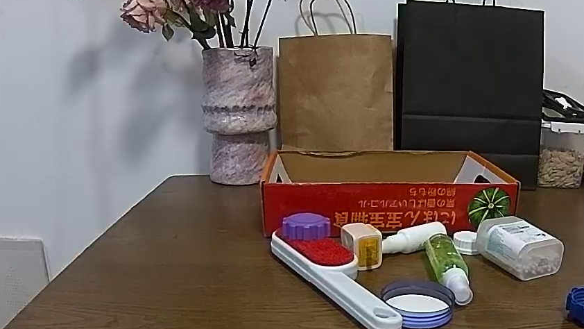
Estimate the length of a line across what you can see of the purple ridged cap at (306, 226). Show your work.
Actual size ≈ 5.2 cm
Opposite edges: (281, 226), (330, 226)
Apparent size = 330 - 281 = 49 px
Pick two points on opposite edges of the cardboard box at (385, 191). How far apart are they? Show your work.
Actual size ≈ 32.0 cm
Opposite edges: (261, 193), (518, 190)
Apparent size = √((518 - 261)² + (193 - 190)²) = 257 px
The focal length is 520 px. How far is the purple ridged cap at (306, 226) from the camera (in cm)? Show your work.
Distance = focal length × actual size / apparent size = 520 × 5.2 / 49 = 55.2 cm
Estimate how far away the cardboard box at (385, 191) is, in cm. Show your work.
Distance = focal length × actual size / apparent size = 520 × 32.0 / 257 = 64.7 cm
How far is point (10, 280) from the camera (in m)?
1.034
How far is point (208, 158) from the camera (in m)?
0.983
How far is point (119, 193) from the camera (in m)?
0.996
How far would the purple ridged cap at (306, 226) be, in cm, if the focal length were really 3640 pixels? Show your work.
Distance = focal length × actual size / apparent size = 3640 × 5.2 / 49 = 386.3 cm
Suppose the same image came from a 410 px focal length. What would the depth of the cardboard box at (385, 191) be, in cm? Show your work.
Distance = focal length × actual size / apparent size = 410 × 32.0 / 257 = 51.1 cm
